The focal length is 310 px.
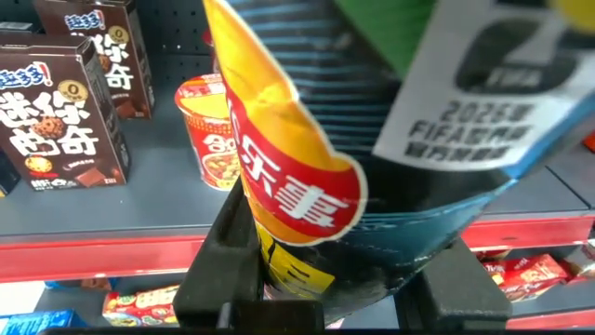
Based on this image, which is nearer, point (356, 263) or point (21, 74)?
point (356, 263)

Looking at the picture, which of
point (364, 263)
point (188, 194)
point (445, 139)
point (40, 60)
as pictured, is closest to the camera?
point (445, 139)

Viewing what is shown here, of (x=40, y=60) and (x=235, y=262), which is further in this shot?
(x=40, y=60)

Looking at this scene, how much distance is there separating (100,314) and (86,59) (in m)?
0.543

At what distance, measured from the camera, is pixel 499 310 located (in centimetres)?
6.9

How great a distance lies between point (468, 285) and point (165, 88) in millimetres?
506

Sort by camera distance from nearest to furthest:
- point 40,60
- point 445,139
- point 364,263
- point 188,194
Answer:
point 445,139 → point 364,263 → point 40,60 → point 188,194

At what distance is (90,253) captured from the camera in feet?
0.961

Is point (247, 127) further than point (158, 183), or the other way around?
point (158, 183)

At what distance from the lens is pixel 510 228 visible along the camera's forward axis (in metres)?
0.389

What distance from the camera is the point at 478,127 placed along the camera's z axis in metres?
0.038

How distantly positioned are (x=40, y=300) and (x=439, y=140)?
2.607 feet

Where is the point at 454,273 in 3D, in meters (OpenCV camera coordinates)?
(0.040, 0.026, 0.077)

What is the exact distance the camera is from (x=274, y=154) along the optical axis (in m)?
0.047

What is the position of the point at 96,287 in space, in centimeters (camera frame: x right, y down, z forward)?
(-40.5, 23.7, 61.5)

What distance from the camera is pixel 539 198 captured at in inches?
16.21

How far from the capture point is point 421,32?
0.032 m

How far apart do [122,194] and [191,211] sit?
78 mm

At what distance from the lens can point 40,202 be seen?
311mm

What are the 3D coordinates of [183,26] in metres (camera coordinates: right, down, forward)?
(-0.165, -0.209, 0.447)

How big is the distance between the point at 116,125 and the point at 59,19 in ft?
0.445

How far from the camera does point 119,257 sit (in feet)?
0.982

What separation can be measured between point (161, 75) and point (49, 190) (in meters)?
0.239
